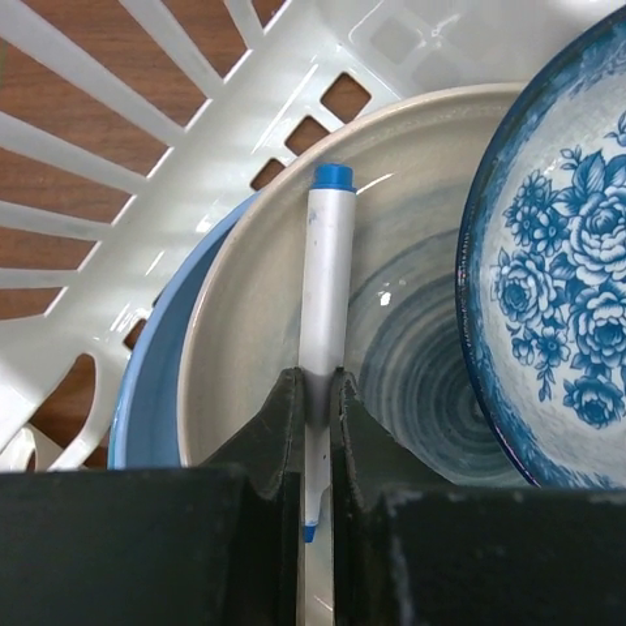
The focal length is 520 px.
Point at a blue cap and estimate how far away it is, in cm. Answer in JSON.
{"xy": [331, 175], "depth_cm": 13.4}
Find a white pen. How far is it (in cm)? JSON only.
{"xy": [331, 201], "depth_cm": 13.4}
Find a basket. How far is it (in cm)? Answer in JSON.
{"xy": [386, 48], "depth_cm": 19.7}
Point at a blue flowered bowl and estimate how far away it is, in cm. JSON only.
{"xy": [595, 241], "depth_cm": 14.4}
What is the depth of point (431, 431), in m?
0.159
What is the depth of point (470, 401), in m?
0.158
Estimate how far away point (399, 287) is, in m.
0.154
